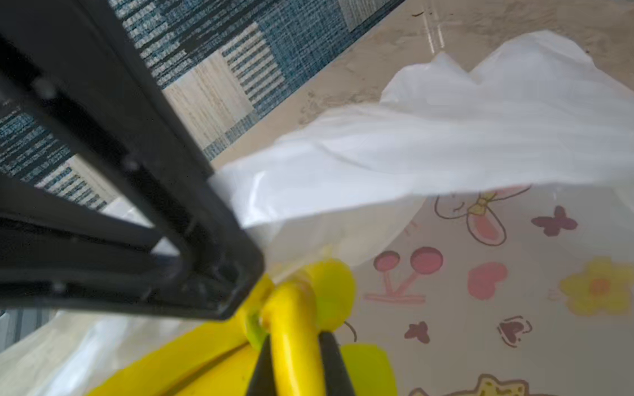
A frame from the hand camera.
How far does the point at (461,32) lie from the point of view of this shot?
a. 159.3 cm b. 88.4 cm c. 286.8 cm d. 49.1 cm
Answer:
d
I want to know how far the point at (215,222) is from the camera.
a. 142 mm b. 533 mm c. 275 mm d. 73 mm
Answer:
d
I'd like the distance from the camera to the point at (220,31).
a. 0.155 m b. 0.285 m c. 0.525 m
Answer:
c
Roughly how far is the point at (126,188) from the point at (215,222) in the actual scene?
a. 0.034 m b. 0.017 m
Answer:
b
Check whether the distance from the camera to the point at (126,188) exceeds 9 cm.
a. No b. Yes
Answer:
a
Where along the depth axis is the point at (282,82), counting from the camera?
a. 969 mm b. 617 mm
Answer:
b
